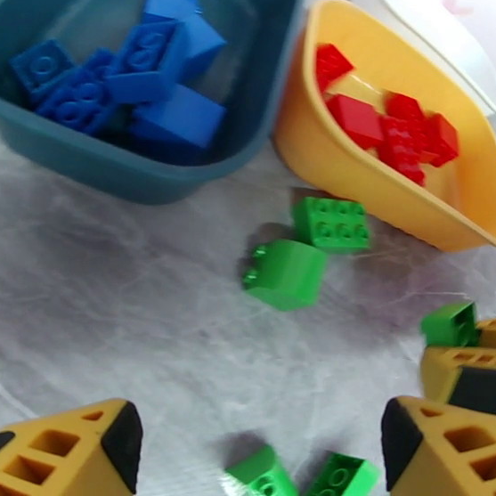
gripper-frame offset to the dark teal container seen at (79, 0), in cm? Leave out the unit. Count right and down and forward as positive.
(-13.5, -14.2, 20.2)

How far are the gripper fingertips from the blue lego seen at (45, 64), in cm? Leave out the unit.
20.5

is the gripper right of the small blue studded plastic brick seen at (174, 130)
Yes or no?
yes

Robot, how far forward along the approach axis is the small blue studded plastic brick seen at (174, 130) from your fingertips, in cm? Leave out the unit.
12.9

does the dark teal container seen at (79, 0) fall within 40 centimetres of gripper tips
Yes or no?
yes

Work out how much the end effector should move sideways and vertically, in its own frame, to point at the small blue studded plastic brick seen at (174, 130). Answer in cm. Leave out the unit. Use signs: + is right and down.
(-4.7, -4.7)

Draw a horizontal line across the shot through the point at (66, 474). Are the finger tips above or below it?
above

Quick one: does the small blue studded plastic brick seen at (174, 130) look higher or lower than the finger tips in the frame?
higher

